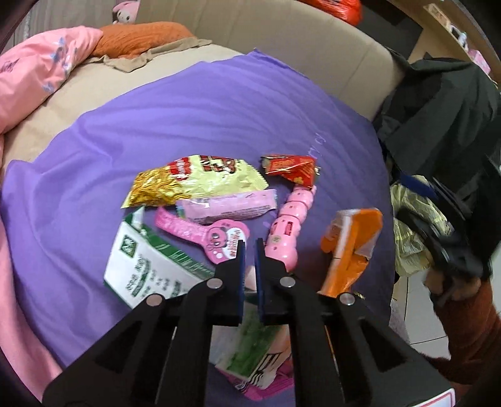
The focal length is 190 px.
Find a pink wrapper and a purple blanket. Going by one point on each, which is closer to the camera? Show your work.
Pink wrapper: pixel (246, 205), depth ≈ 20.5 cm
Purple blanket: pixel (246, 106), depth ≈ 35.7 cm
Depths: 20.5 < 35.7
Closer: pink wrapper
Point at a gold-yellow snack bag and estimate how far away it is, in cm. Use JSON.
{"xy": [193, 175], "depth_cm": 19.0}
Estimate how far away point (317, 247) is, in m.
0.22
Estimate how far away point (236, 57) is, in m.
0.57
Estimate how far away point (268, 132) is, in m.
0.33
